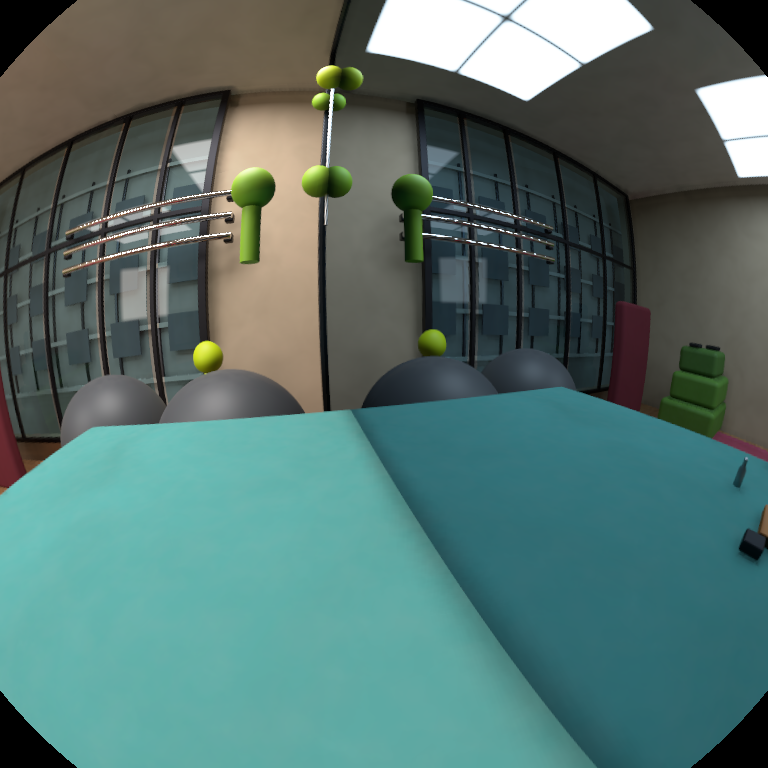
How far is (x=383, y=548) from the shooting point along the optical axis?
0.294 m

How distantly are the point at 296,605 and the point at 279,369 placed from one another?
1910 millimetres

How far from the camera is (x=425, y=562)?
0.887ft

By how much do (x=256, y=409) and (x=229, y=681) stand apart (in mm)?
858

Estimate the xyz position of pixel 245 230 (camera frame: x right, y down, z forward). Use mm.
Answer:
(-452, -501, 805)

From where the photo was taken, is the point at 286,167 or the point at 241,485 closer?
the point at 241,485

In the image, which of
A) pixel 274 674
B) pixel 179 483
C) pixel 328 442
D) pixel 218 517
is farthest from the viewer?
pixel 328 442

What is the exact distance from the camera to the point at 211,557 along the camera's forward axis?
25.3 cm

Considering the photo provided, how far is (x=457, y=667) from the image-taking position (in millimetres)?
147

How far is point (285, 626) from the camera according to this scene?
0.185 m

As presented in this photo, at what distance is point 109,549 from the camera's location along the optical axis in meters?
0.212

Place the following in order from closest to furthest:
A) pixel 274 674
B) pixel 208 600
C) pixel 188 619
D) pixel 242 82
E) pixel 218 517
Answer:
pixel 274 674
pixel 188 619
pixel 208 600
pixel 218 517
pixel 242 82

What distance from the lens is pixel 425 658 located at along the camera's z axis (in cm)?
15.9

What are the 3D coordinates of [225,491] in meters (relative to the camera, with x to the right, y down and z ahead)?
(-0.242, 0.164, 0.387)

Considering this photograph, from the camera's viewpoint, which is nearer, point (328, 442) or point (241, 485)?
point (241, 485)

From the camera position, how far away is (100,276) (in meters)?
1.339

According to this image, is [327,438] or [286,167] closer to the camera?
[327,438]

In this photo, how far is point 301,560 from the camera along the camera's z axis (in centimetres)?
27.0

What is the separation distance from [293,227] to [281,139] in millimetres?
775

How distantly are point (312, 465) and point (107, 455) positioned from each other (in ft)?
1.599

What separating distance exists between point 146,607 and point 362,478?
353 mm

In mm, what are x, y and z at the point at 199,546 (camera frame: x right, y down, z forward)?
(-218, 192, 265)

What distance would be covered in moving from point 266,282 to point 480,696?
83.54 inches
